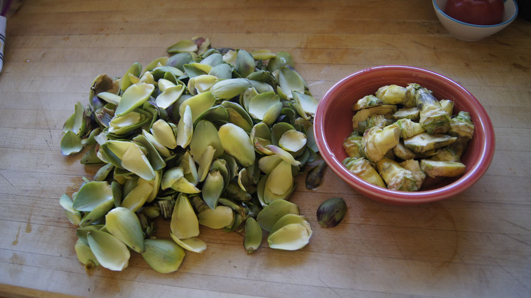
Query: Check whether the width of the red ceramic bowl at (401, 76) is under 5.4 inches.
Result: nope
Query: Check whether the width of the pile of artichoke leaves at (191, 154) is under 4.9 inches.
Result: nope
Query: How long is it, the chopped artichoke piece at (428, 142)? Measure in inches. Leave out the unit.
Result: 2.0
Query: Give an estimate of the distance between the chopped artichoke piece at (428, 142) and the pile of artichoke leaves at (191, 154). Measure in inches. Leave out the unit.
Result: 9.4
